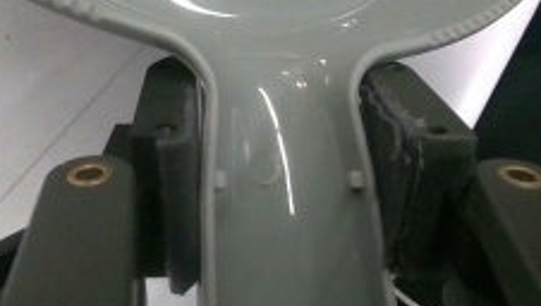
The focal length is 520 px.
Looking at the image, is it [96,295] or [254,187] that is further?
[254,187]

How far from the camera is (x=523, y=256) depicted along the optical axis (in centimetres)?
6.4

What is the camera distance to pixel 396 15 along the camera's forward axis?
0.122 m

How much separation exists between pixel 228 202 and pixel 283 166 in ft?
0.040

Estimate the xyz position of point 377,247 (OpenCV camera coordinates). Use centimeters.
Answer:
(1.8, 1.6, 8.9)

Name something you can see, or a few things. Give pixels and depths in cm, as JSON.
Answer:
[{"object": "handle", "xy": [286, 218], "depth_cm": 9.1}]

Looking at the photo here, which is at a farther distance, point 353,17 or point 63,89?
point 63,89

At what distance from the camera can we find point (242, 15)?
11.9 centimetres

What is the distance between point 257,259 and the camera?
8.8 centimetres

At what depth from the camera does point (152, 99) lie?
0.300 feet

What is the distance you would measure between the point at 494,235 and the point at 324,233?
1.11 inches

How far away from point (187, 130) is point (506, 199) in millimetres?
49

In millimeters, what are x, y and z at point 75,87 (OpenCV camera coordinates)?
(-58, -20, 151)

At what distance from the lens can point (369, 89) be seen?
3.89 inches

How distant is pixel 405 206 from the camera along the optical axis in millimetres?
84

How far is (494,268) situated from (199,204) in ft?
0.148

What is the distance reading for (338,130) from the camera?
0.319 ft

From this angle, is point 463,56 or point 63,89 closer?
point 63,89
